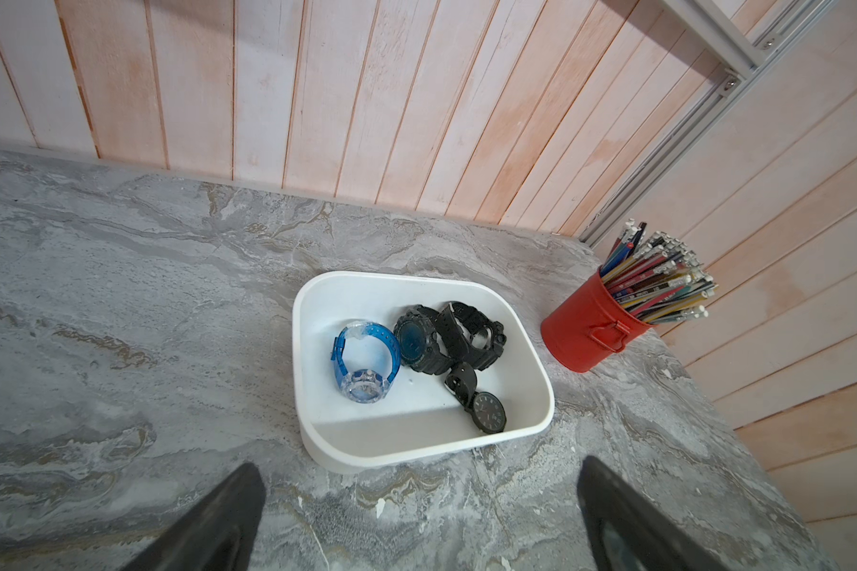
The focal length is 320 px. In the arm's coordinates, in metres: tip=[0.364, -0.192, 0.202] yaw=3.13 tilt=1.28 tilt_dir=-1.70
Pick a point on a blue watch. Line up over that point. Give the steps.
Blue watch: pixel (363, 385)
Spot straight below the gripper: (315, 565)
Offset right in the image ≈ 0.010 m
Offset up in the image ≈ 0.111 m
Image right, in the arm's axes = (cos(yaw), sin(yaw)) = (cos(3.13), sin(3.13)) = (-1.000, 0.012)
Image up, in the arm's axes = (-sin(yaw), cos(yaw)) = (-0.012, -1.000)
Move = offset right × image right + offset up × image up = 0.010 × (-1.000, 0.012) + 0.111 × (-0.012, -1.000) = (-0.011, -0.111) m
Goal = tip + move = (0.364, -0.192) + (-0.011, -0.111) = (0.353, -0.303) m
Distance to move = √((-0.011)² + (-0.111)²) = 0.112 m
Lined up before the move (within 0.02 m)? 0.112 ≥ 0.02, so no
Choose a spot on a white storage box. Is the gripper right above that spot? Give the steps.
White storage box: pixel (356, 437)
Spot straight below the gripper: (315, 565)
Offset right in the image ≈ 0.015 m
Offset up in the image ≈ 0.081 m
Image right, in the arm's axes = (cos(yaw), sin(yaw)) = (cos(3.13), sin(3.13)) = (-1.000, 0.012)
Image up, in the arm's axes = (-sin(yaw), cos(yaw)) = (-0.012, -1.000)
Move = offset right × image right + offset up × image up = 0.015 × (-1.000, 0.012) + 0.081 × (-0.012, -1.000) = (-0.016, -0.081) m
Goal = tip + move = (0.364, -0.192) + (-0.016, -0.081) = (0.348, -0.273) m
Distance to move = √((-0.016)² + (-0.081)²) = 0.083 m
Lined up (within 0.02 m)? 0.083 ≥ 0.02, so no
